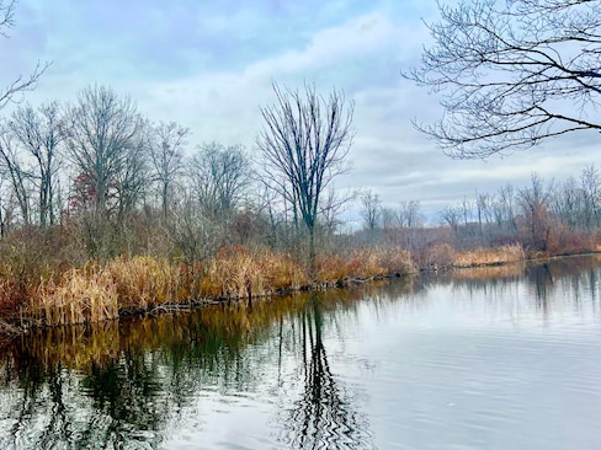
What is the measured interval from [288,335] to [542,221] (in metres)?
37.5

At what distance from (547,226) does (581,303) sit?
32402mm

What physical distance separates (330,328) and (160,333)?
3.56m

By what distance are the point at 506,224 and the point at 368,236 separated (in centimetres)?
2555

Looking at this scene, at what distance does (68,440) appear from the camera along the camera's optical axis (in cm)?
476

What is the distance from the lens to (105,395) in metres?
6.34

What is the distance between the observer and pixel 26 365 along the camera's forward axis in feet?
27.2

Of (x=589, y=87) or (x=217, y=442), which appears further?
(x=589, y=87)

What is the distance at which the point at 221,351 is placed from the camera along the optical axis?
9.03m

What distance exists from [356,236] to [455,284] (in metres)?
16.5

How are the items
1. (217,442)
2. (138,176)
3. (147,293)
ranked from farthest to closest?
(138,176), (147,293), (217,442)

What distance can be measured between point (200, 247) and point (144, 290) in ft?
8.37

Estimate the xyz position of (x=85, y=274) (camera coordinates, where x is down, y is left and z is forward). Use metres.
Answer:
(1.28, 5.52, 13.85)

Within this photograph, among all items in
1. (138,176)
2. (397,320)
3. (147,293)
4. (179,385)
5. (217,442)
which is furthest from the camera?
(138,176)

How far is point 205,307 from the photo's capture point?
16427 millimetres

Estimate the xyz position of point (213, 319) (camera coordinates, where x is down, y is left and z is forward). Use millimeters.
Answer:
(2366, 2184, 13667)

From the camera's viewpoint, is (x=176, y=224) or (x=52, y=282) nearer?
(x=52, y=282)

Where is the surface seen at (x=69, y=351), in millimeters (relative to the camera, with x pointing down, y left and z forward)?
(2239, 4097, 9536)

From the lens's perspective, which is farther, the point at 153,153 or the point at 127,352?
the point at 153,153

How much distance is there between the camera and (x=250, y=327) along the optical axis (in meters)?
11.7

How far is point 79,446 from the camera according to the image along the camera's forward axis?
15.1 ft

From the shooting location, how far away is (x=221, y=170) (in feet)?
140

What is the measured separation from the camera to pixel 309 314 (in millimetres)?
13953
